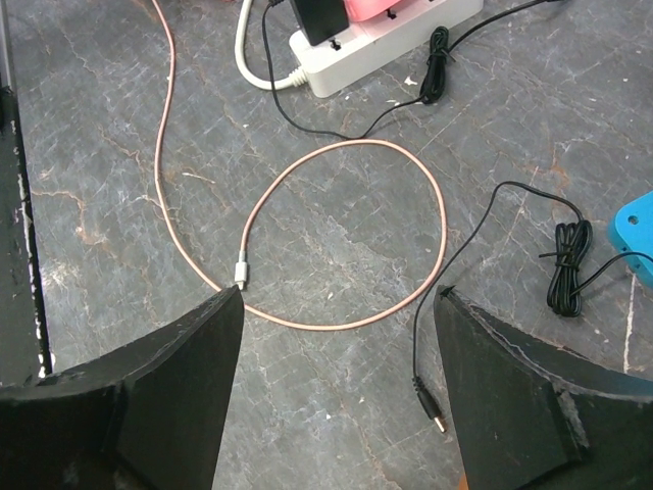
**Question:** how far ahead along the gripper direction is the black plug at 427,400
Report lengths in cm. Number only.
**Answer:** 1.6

**Question:** How far in front of the end effector tip, along its axis, is the pink-and-white extension socket at 337,61 (cm)? Number only.
**Answer:** 24.3

**Question:** What is the lateral distance, with direction, from the gripper tips to the pink-and-white extension socket at 337,61 (cm)?
**Answer:** 0.3 left

**Question:** Which way should I jog the tool to line it up with the black plug at 427,400, left or right?
**Answer:** right

